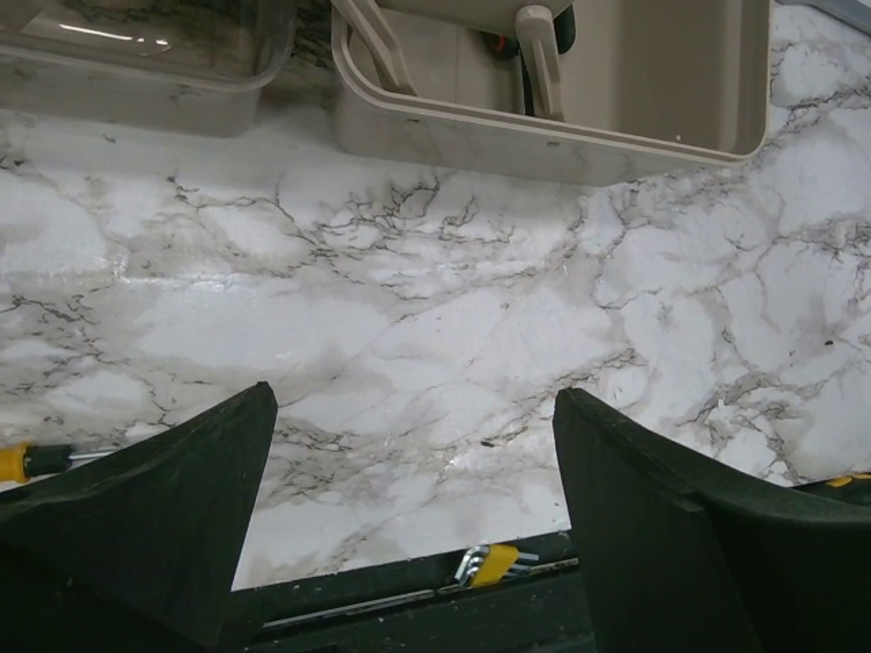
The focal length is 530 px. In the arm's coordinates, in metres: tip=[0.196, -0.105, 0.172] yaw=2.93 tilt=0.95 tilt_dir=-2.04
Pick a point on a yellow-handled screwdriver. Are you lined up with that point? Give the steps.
Yellow-handled screwdriver: at (25, 461)
Spot straight below the gripper: (332, 373)
Offset right in the image ≈ -0.141 m
Offset up in the image ≈ -0.038 m
Image right, in the arm's axes = (cos(yaw), sin(yaw)) = (cos(2.93), sin(2.93)) = (-0.978, 0.210)
Image up, in the arm's axes = (-sin(yaw), cos(yaw)) = (-0.210, -0.978)
Move = offset right × image right + offset up × image up = -0.141 × (-0.978, 0.210) + (-0.038) × (-0.210, -0.978) = (0.146, 0.008) m
Target = tip + move = (0.196, -0.105) + (0.146, 0.008) = (0.342, -0.097) m
Length of the move = √(0.146² + 0.008²) = 0.146 m
Lined up (within 0.02 m)? 0.146 ≥ 0.02, so no
